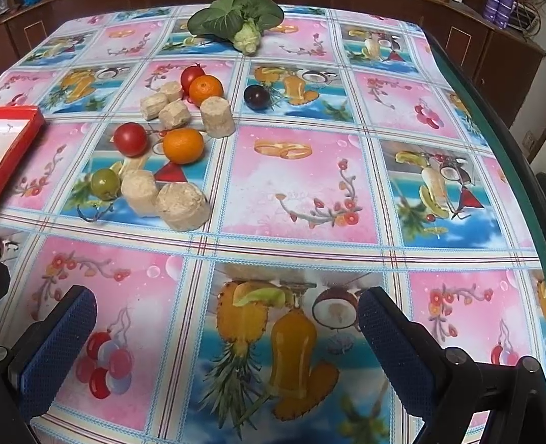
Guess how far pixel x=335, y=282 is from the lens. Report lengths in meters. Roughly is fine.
Close to 0.21 m.
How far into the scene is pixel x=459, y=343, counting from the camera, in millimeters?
Approximately 188 mm.
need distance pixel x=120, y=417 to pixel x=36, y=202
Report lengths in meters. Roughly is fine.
That's roughly 0.20 m.
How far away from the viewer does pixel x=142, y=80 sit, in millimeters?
Close to 346 mm.
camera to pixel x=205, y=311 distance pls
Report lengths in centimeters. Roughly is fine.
19 cm or so.
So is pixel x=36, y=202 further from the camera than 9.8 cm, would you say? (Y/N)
Y
